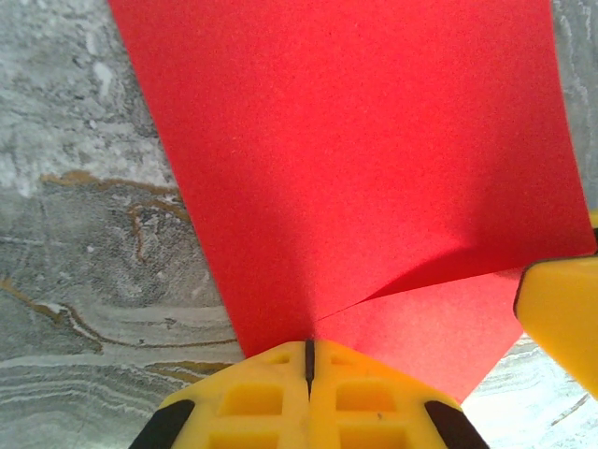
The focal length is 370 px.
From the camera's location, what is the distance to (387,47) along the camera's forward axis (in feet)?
0.251

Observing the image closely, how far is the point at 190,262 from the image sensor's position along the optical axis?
7.5cm

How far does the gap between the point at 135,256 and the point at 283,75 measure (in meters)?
0.045

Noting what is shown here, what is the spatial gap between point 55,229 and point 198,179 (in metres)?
0.026

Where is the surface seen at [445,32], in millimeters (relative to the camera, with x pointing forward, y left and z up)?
(81, -32, 43)

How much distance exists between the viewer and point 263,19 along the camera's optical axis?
0.066 meters

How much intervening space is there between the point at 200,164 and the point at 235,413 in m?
0.047

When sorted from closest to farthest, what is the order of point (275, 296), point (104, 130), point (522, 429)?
point (104, 130) → point (275, 296) → point (522, 429)

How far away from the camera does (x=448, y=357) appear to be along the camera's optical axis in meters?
0.111

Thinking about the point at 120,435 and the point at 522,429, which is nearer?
the point at 120,435

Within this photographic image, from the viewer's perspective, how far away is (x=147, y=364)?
0.078 meters

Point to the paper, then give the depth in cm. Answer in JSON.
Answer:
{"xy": [374, 160], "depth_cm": 8.3}

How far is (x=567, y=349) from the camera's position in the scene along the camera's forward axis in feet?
0.240

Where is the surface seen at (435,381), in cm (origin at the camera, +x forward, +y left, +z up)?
(11.3, -4.1, -4.8)

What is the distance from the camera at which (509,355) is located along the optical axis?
131 mm

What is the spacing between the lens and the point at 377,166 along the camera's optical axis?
0.275ft

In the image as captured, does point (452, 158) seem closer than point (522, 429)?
Yes
